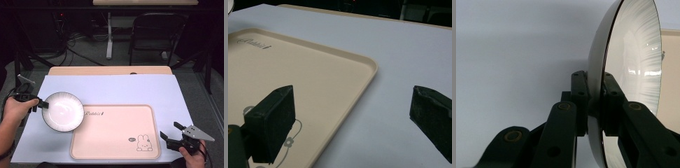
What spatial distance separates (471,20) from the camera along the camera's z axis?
0.629ft

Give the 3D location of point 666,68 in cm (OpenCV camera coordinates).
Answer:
(19.8, -3.2, 28.9)

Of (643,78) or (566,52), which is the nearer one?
(643,78)

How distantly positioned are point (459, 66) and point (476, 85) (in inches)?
1.13

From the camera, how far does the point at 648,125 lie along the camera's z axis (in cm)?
6.0

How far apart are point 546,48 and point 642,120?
7.09 inches

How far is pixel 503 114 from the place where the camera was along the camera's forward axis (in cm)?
20.6

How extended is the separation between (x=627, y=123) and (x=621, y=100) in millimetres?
15

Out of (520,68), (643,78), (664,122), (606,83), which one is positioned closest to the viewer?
(606,83)

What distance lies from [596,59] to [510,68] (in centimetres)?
14.5

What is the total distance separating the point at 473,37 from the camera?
19.4 centimetres

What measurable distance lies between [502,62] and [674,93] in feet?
1.07

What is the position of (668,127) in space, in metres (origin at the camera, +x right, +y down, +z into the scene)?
(0.208, 0.089, 0.296)

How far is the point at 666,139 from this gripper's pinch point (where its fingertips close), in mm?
64

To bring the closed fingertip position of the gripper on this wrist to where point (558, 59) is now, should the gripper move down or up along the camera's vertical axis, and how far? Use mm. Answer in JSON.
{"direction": "up", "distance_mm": 43}

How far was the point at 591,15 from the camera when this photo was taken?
23.8 cm

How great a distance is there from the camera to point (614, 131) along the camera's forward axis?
0.08 m

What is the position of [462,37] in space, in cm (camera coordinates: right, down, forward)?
(-12.5, -5.5, 19.1)

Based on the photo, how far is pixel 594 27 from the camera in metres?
0.24

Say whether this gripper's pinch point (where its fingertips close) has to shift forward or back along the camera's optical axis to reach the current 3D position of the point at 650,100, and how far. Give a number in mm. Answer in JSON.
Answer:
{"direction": "forward", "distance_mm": 78}

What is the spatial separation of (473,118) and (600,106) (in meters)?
0.18

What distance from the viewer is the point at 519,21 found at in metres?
0.21

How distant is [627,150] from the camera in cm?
7.1

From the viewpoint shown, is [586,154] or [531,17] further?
[586,154]

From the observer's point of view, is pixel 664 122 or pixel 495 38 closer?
pixel 495 38

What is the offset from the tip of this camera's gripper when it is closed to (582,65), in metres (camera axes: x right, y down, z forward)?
(0.004, -0.036, 0.123)

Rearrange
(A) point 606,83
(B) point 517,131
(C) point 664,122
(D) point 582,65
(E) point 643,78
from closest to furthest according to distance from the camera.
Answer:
1. (B) point 517,131
2. (A) point 606,83
3. (E) point 643,78
4. (D) point 582,65
5. (C) point 664,122
